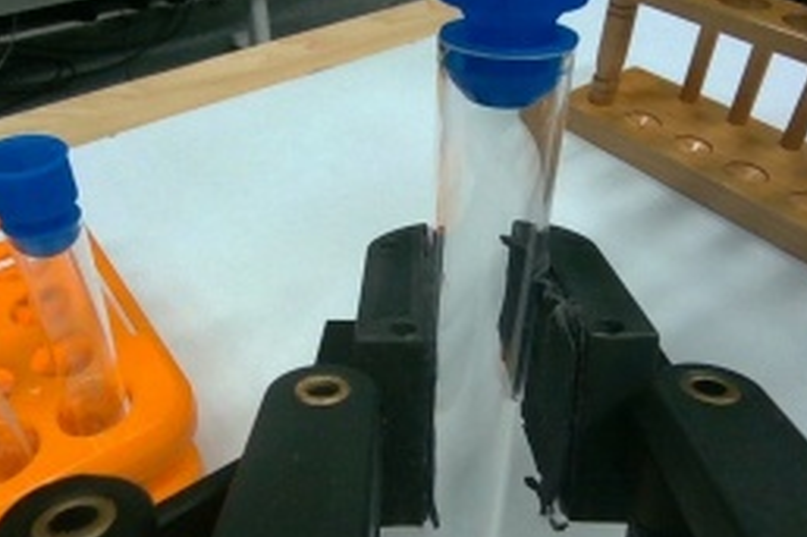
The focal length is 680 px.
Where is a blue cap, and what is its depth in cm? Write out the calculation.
Location: (20, 164)
Edges: (11, 139), (61, 250)
Size in the image = √((61 - 11)² + (250 - 139)²) = 122 px
Real size ≈ 2.3 cm
Distance from the camera = focal length × real size / size in the image = 680 × 2.3 / 122 = 12.8 cm
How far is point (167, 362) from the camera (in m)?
0.179
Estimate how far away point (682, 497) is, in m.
0.062
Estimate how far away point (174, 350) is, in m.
0.243
